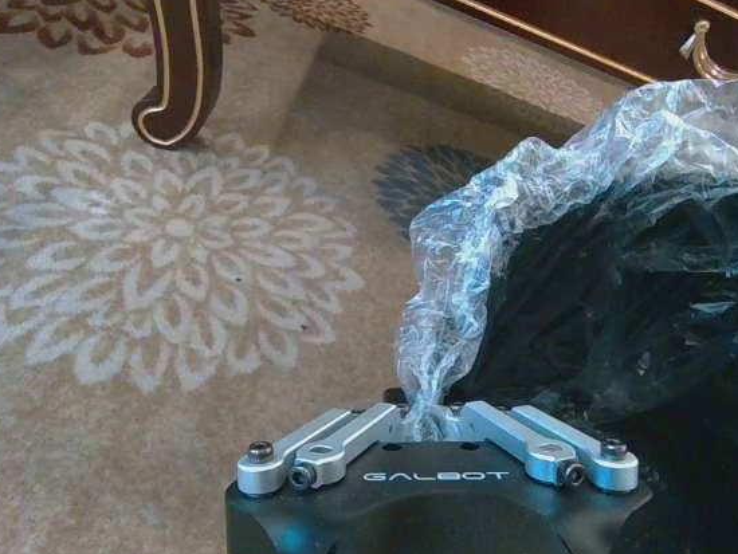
### How distant is the curved table leg at (180, 42) from the spot at (265, 224) in inches? Reply in plain English.
~9.5 in

### How distant is the spot at (77, 341) from the spot at (690, 59) in inches? Reply in plain English.
~28.5 in

### How distant is the spot at (593, 24) from the spot at (171, 404) in inches? Reply in plain English.
~23.4 in

